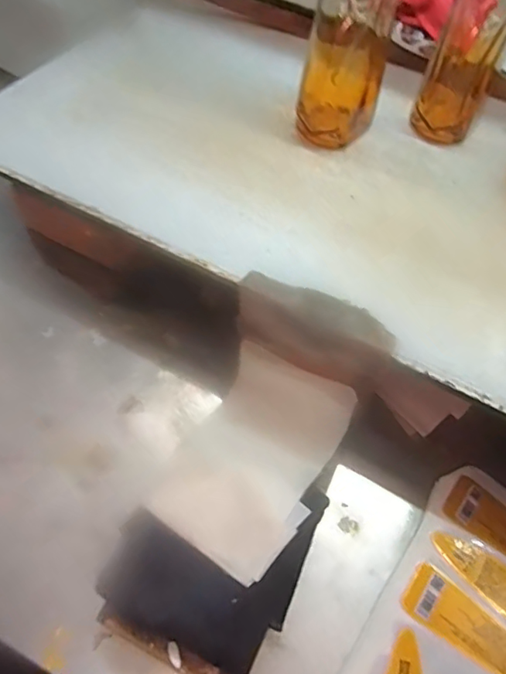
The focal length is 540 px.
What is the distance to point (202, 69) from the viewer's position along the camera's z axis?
0.583m

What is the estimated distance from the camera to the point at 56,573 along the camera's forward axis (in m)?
0.436

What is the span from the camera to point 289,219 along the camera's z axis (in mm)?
489

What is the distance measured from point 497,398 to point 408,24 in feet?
1.761

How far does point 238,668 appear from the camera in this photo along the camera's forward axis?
1.231 feet

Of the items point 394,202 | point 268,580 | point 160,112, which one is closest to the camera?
point 268,580

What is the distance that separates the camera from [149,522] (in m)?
0.391

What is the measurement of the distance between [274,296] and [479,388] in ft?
0.548

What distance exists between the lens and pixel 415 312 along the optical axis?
1.421ft

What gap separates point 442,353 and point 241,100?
1.157 ft

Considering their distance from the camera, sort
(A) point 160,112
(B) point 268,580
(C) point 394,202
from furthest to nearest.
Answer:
(A) point 160,112, (C) point 394,202, (B) point 268,580

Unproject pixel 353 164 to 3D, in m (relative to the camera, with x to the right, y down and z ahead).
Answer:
(0.102, -0.176, 0.536)

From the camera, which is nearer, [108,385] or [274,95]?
[108,385]

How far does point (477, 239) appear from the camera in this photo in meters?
0.481

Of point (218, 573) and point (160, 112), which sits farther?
point (160, 112)

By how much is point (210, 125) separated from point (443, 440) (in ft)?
1.291

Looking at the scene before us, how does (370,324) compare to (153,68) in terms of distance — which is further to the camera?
(153,68)

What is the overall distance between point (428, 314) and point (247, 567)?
23.7 centimetres

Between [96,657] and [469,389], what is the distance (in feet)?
1.110

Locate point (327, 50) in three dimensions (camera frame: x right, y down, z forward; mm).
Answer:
(72, -275, 503)

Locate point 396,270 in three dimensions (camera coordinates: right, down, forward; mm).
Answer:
(124, -58, 456)

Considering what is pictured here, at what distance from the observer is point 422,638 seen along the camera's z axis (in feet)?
1.366

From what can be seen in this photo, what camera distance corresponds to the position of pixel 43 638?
0.410m
